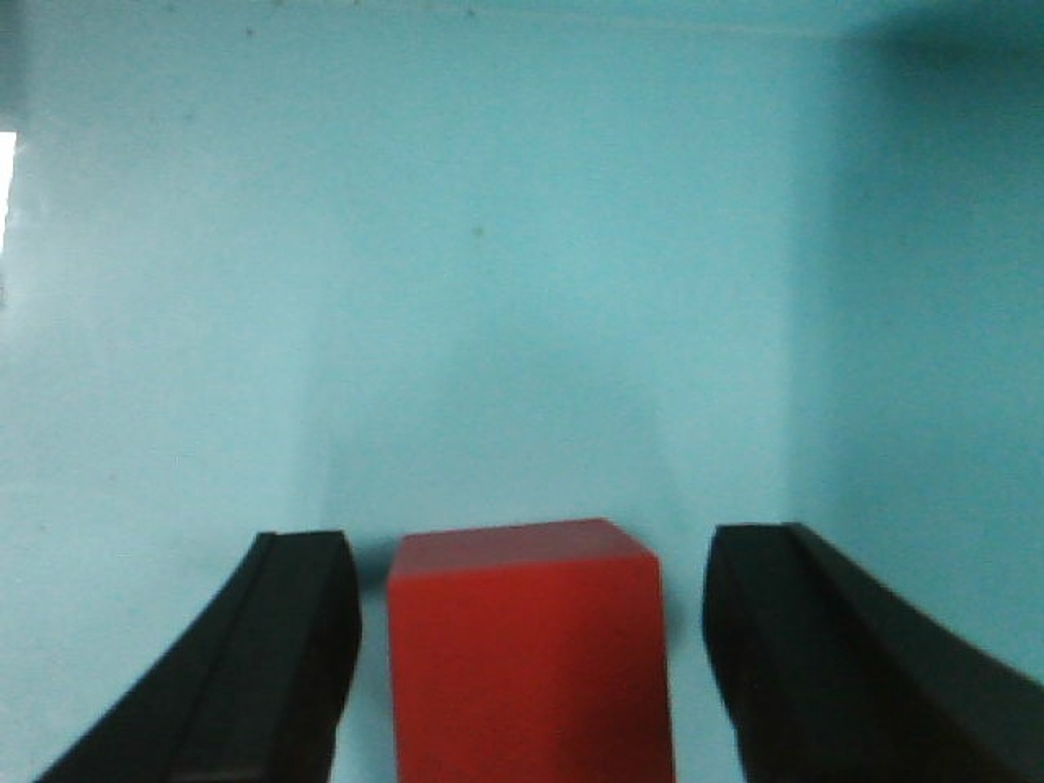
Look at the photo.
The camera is 0.144 metres above the tabletop.
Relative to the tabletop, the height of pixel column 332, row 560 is 0.034 metres.
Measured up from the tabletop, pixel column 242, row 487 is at 0.000 metres.
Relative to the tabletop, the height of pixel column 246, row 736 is 0.065 metres.
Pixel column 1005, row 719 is 0.078 metres above the tabletop.
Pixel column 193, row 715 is 0.062 metres above the tabletop.
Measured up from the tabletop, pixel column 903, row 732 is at 0.071 metres.
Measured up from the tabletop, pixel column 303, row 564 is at 0.036 metres.
